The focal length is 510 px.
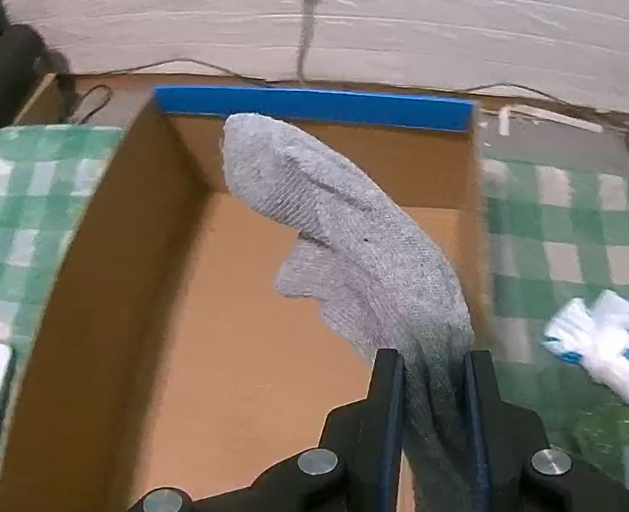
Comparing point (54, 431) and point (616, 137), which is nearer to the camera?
point (54, 431)

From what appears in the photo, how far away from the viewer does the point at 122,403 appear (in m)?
0.322

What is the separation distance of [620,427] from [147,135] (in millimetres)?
384

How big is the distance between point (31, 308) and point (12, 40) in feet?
2.557

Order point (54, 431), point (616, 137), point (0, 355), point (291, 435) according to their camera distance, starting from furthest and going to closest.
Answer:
point (616, 137) > point (0, 355) > point (291, 435) > point (54, 431)

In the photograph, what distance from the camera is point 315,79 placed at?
3.258 ft

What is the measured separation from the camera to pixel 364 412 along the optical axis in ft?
0.319

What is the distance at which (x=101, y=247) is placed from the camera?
30.0 cm

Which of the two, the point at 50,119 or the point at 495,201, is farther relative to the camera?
the point at 50,119

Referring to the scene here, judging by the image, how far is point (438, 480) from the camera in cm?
12.3

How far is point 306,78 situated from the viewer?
993 mm

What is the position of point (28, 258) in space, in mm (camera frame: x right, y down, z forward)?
(-262, 6, 409)

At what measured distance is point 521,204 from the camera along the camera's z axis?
0.384 meters

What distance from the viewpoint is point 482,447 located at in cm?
8.4

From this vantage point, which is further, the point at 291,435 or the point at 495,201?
the point at 495,201

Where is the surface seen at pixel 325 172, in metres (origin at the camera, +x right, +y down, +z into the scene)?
(0.003, -0.023, 0.138)

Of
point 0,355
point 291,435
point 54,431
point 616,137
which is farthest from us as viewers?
point 616,137

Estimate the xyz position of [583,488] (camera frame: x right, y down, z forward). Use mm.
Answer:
(41, 38, 66)

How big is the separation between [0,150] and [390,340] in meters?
0.495

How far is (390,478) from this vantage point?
0.080m

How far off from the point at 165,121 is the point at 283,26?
62.9cm

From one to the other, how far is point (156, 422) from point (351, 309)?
9.67 inches

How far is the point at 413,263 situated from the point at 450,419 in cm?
4.1
